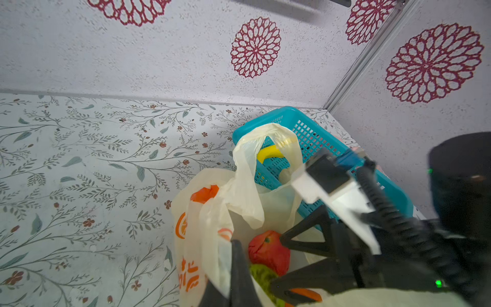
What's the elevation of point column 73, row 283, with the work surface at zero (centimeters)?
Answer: 0.0 centimetres
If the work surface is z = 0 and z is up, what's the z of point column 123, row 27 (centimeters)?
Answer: 16.0 centimetres
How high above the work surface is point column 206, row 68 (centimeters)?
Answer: 9.1 centimetres
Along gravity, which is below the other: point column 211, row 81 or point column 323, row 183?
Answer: point column 211, row 81
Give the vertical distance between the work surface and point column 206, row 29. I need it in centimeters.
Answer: 18.9 centimetres
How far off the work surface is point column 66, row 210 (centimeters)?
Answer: 0.0 centimetres
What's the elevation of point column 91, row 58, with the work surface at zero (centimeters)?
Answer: 8.2 centimetres
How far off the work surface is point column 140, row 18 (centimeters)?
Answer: 18.6 centimetres
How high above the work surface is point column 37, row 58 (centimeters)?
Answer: 6.9 centimetres
